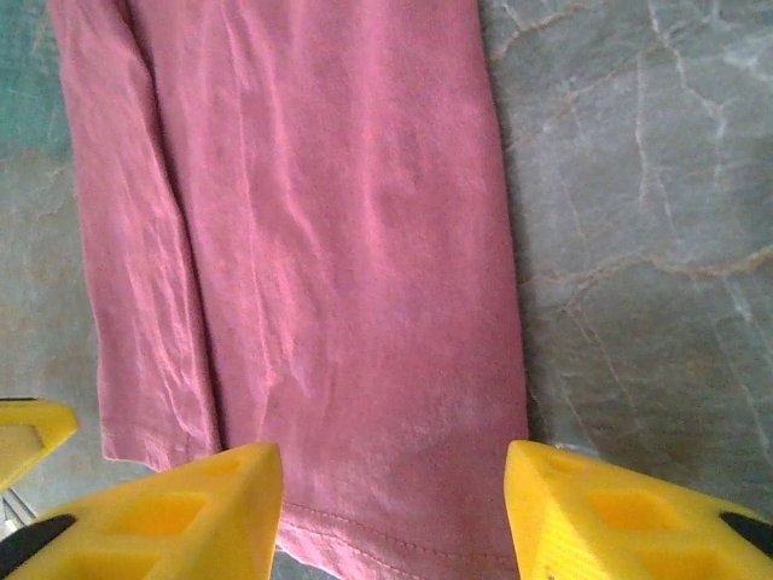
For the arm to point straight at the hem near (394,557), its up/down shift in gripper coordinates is 1.8 in down.
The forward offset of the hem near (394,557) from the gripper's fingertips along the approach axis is 0.4 in.
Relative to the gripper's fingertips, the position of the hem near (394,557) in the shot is lower.
